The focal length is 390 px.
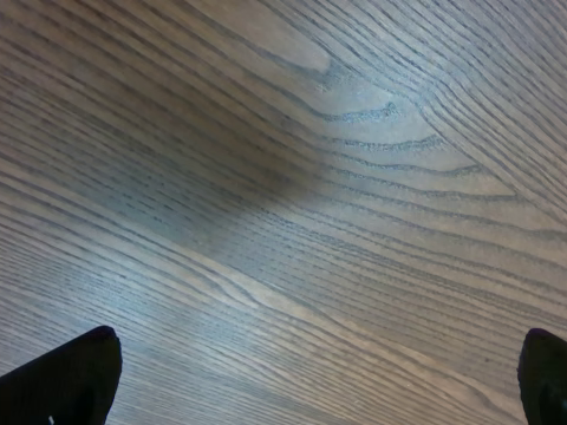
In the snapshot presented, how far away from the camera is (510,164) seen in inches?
8.14

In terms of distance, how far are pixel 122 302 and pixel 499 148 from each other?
229 millimetres

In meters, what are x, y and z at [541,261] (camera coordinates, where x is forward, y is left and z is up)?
(0.233, -0.166, -0.032)

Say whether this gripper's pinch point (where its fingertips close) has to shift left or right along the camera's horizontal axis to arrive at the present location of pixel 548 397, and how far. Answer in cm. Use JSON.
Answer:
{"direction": "right", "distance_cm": 5.0}

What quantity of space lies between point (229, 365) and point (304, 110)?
0.542 feet

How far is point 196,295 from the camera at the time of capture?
0.227 m

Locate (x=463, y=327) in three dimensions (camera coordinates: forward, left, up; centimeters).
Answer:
(24.8, -12.2, -7.8)

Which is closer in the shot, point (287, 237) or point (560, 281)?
point (287, 237)

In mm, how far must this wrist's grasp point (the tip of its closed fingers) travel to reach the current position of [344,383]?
188

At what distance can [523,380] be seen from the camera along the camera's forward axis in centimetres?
8.8

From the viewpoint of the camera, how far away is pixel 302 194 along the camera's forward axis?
0.679ft

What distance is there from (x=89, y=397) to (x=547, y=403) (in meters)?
0.100

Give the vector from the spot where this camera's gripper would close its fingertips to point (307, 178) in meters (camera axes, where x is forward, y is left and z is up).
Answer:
(0.109, -0.006, 0.052)

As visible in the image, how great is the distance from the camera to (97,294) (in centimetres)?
22.3

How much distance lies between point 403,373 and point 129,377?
18.0 centimetres

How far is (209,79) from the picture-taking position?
0.602ft

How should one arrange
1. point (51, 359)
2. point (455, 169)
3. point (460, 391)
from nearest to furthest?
point (51, 359) < point (455, 169) < point (460, 391)

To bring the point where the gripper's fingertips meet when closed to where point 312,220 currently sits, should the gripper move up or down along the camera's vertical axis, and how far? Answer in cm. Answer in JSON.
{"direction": "up", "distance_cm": 3.0}

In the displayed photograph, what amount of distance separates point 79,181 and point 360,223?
0.483 feet

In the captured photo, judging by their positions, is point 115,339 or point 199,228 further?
point 199,228

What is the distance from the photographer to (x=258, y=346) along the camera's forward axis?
0.243 m

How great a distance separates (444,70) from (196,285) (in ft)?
0.580

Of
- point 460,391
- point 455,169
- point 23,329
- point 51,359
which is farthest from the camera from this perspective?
point 460,391

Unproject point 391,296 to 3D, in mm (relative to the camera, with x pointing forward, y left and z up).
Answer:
(235, -68, -53)

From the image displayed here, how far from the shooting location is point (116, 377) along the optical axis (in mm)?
95

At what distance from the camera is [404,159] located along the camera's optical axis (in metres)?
0.203

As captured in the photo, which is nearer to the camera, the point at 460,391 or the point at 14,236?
the point at 14,236
